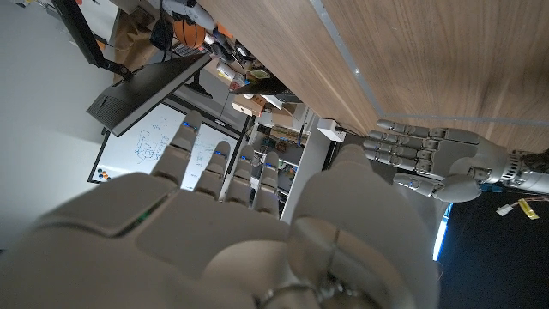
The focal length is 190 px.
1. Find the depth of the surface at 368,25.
33 cm
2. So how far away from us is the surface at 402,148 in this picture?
37 cm
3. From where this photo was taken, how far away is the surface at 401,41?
34 cm
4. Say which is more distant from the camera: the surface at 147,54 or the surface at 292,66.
the surface at 147,54
